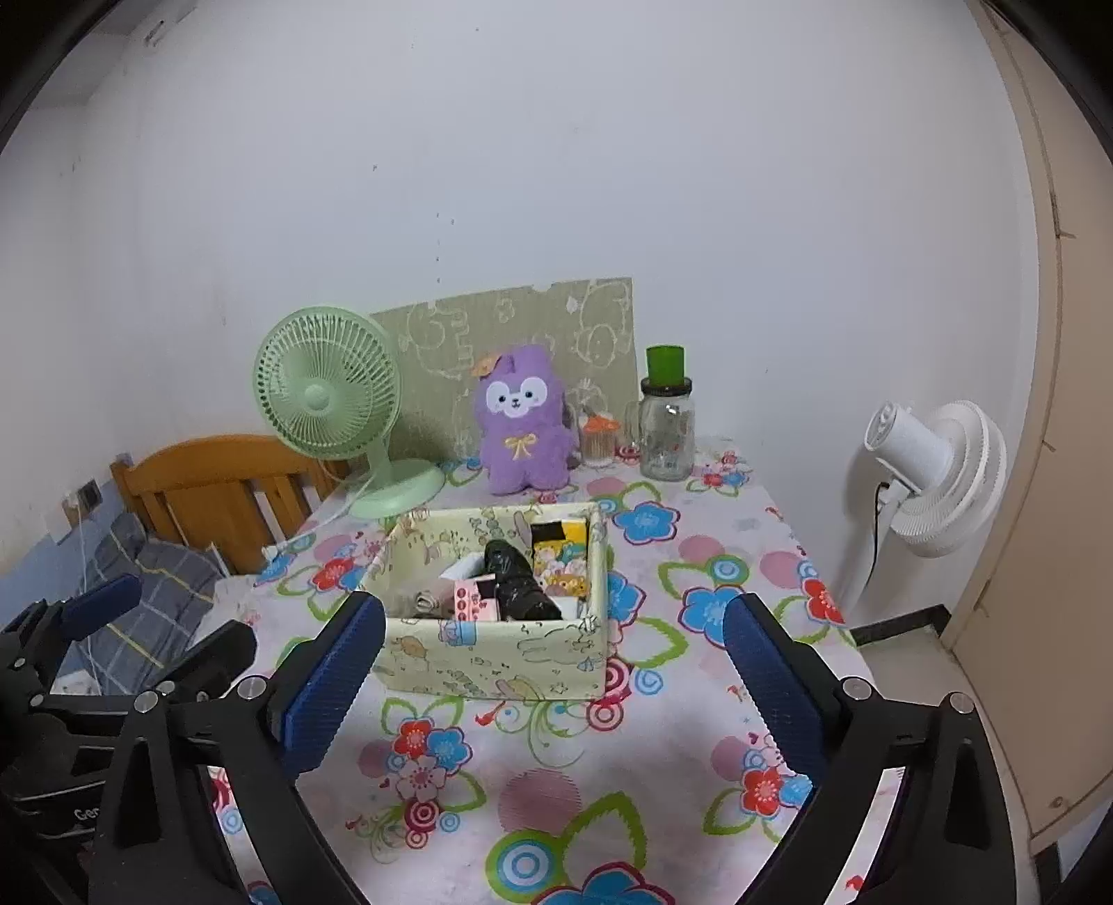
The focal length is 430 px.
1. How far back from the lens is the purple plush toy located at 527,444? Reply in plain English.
Looking through the camera, the purple plush toy located at 527,444 is about 60 cm away.
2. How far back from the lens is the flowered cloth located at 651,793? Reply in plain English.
Looking through the camera, the flowered cloth located at 651,793 is about 23 cm away.
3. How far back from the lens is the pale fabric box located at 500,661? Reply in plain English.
Looking through the camera, the pale fabric box located at 500,661 is about 28 cm away.
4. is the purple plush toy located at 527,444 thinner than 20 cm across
Yes.
